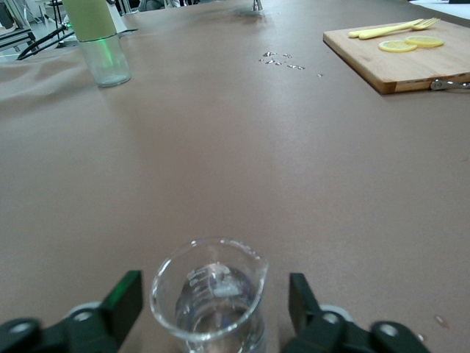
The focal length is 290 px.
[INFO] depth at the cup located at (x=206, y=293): 0.136 metres
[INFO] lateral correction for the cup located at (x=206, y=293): left 0.004 metres
